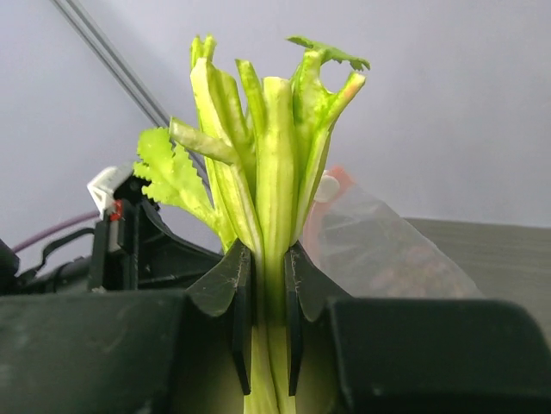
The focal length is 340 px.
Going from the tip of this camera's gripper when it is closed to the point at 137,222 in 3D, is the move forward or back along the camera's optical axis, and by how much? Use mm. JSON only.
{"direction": "forward", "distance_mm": 98}

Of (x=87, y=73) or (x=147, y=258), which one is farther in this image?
(x=87, y=73)

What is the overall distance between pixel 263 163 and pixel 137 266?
14.5 centimetres

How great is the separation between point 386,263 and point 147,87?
1.954ft

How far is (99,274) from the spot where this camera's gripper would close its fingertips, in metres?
0.12

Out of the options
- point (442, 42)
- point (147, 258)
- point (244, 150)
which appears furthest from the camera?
point (442, 42)

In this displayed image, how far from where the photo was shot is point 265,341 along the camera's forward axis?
11.3 cm

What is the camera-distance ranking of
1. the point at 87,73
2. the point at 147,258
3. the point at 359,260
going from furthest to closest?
the point at 87,73, the point at 359,260, the point at 147,258

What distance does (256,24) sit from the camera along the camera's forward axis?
470 mm

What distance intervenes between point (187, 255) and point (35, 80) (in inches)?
22.39

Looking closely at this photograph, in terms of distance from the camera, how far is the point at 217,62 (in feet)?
1.85

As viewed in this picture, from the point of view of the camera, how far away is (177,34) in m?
0.56

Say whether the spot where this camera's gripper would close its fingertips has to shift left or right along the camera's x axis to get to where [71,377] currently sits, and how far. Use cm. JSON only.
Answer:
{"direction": "left", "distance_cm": 1.6}

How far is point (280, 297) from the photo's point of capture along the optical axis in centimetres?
11.5

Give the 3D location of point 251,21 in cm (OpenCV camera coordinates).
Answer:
(-3.5, -26.0, 47.2)

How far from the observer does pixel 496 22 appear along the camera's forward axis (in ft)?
1.09

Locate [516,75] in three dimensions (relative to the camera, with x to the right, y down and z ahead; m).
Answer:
(0.257, -0.140, 0.356)

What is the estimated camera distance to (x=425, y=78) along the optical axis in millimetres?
408

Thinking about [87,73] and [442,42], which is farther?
[87,73]

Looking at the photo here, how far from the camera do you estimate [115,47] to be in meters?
0.66

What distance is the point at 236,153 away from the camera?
114 millimetres

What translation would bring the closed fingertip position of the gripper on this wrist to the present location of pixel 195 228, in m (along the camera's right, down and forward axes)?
(-0.203, 0.038, 0.701)

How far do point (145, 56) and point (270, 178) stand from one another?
2.130 ft

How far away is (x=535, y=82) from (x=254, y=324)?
40.7cm

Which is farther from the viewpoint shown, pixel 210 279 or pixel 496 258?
pixel 496 258

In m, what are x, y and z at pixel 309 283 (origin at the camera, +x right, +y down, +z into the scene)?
(0.009, 0.021, 0.093)

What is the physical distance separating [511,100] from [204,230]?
0.69 meters
